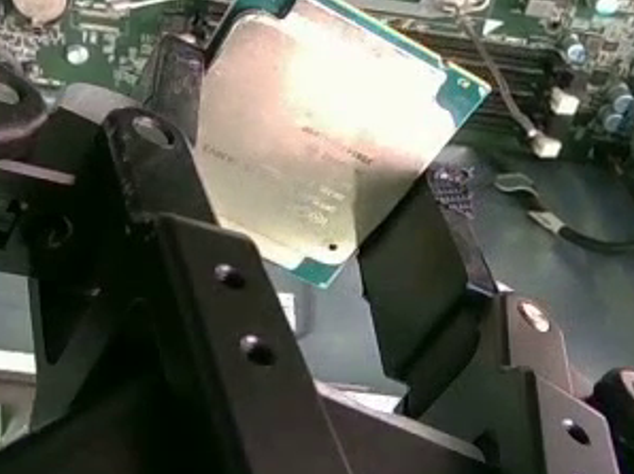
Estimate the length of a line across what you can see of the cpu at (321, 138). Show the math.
Real size ≈ 4.2 cm
Endpoints: (203, 70), (407, 188)
Size in pixels = √((407 - 203)² + (188 - 70)²) = 236 px
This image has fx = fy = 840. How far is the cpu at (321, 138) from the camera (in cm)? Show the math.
Distance from the camera = focal length · real size / size in pixels = 840 · 4.2 / 236 = 14.9 cm
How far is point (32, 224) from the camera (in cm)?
11.1
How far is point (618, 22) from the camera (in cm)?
31.5
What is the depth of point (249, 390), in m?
0.07
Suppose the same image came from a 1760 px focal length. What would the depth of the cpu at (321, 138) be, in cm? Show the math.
Distance from the camera = focal length · real size / size in pixels = 1760 · 4.2 / 236 = 31.3 cm
